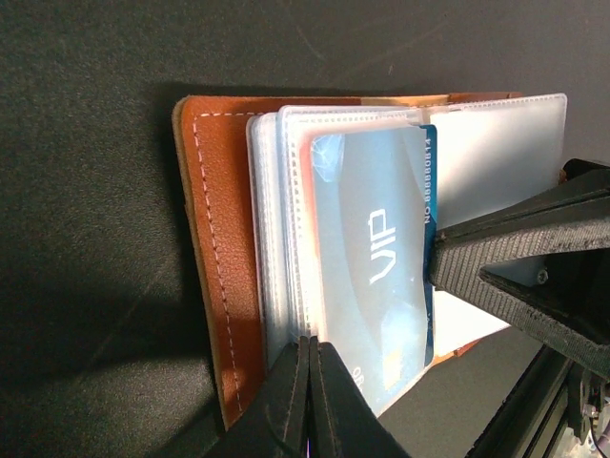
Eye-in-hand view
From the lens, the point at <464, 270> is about 4.7 in away.
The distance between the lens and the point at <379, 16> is 4.9 in.
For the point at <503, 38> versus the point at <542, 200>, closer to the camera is the point at <542, 200>.
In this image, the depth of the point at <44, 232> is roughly 2.5 in.
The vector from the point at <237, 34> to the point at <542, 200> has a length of 4.4 in.
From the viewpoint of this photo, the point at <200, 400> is 3.4 in away.
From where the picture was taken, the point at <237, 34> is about 3.5 in away.
